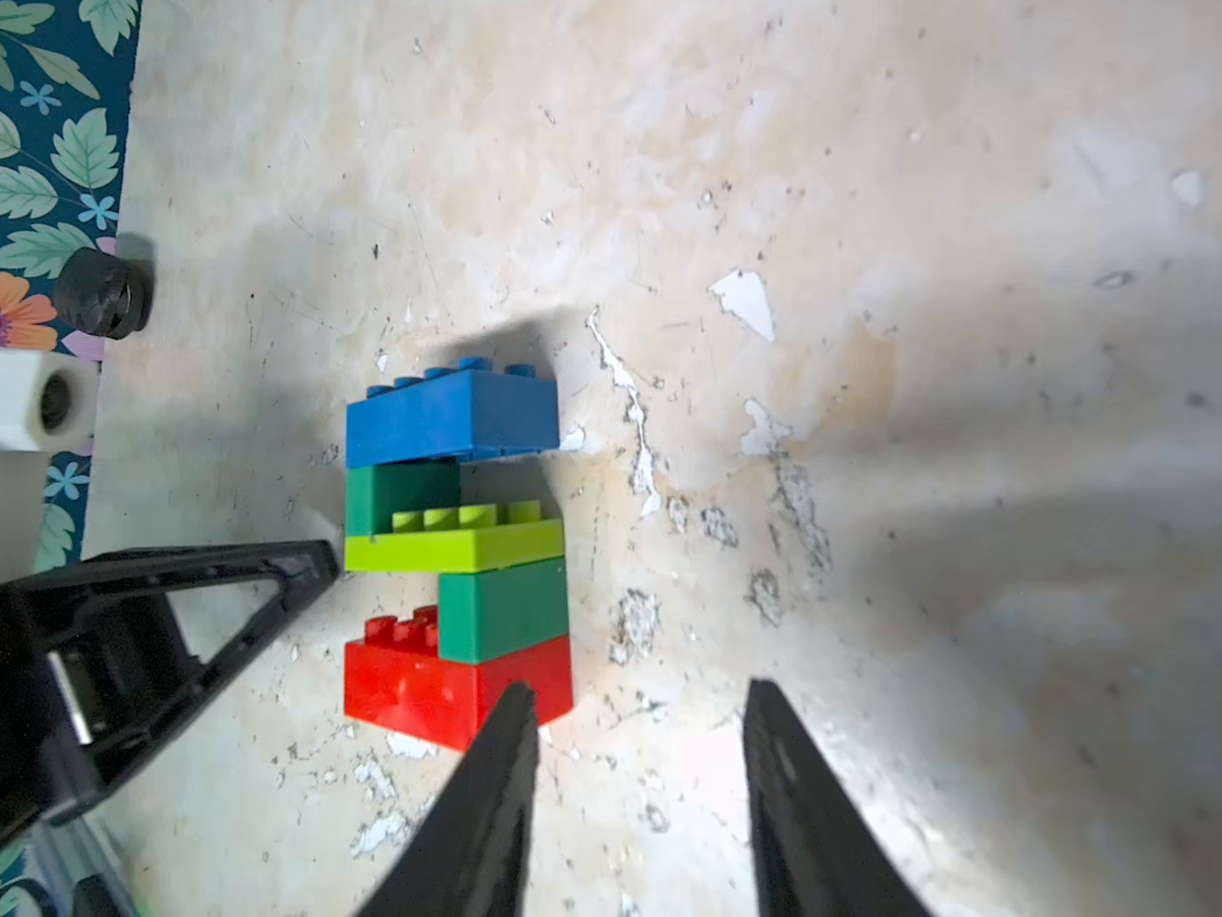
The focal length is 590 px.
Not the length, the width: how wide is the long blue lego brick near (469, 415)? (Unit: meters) 0.021 meters.
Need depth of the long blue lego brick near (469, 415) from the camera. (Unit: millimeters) 146 millimeters.
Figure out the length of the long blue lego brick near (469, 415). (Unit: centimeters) 6.4 centimeters.
